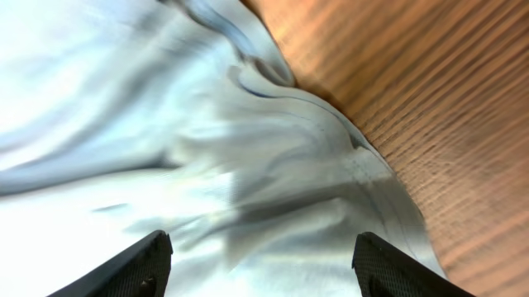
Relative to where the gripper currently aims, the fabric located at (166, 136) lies 52mm to the left and 16mm up.
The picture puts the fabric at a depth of 145mm.
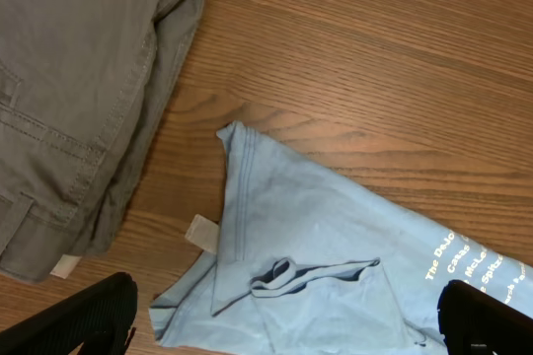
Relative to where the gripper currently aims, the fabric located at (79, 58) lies 131mm to the left and 52mm up.
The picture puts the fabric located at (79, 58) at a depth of 198mm.
